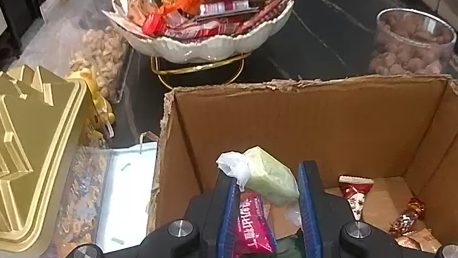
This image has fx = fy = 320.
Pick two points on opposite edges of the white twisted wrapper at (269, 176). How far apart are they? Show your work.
True size ≈ 1.5 cm
Opposite edges: (257, 193), (280, 161)
Size in pixels = √((280 - 257)² + (193 - 161)²) = 39 px
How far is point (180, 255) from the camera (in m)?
0.07
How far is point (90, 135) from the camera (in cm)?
30.6
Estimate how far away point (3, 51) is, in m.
1.17
